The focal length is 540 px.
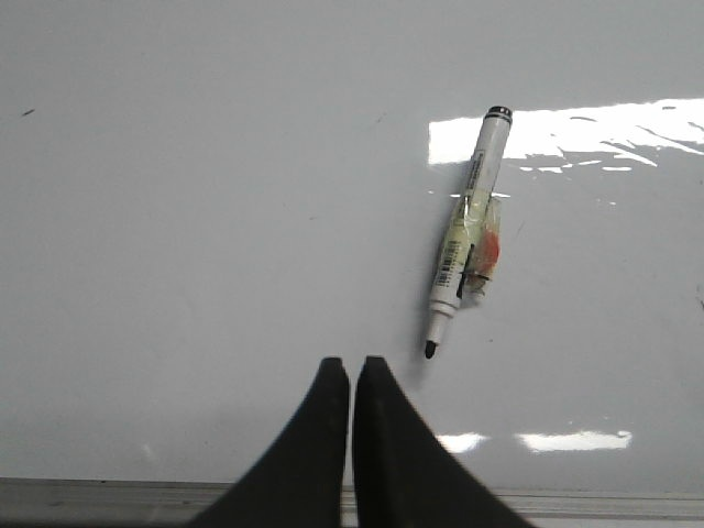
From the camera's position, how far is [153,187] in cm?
30.9

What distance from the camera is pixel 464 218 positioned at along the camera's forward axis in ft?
0.884

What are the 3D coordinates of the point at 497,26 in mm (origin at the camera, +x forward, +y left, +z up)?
(339, -90, 134)

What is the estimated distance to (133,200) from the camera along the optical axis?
30.6 cm

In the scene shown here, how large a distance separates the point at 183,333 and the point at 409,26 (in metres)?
0.228

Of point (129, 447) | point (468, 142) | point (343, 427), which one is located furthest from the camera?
point (468, 142)

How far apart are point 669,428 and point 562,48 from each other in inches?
8.63

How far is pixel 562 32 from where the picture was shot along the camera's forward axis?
33.6 cm

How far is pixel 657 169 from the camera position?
0.304m

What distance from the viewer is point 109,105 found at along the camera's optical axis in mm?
329

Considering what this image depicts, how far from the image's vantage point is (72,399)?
0.883 feet

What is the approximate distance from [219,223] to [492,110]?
0.529 ft

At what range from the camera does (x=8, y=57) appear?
1.128ft

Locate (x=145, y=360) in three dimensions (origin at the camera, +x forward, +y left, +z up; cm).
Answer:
(27.5, 10.4, -6.0)

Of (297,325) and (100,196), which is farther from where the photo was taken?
(100,196)

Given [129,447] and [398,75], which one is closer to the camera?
[129,447]

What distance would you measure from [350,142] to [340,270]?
0.255 feet

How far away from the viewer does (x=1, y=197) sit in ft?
1.015

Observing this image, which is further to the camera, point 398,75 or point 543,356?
point 398,75

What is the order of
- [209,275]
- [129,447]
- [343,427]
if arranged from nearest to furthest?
1. [343,427]
2. [129,447]
3. [209,275]

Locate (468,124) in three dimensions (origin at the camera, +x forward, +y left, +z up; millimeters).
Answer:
(317, -67, 68)

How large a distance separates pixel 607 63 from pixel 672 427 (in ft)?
0.679

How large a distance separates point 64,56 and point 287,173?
0.165 metres
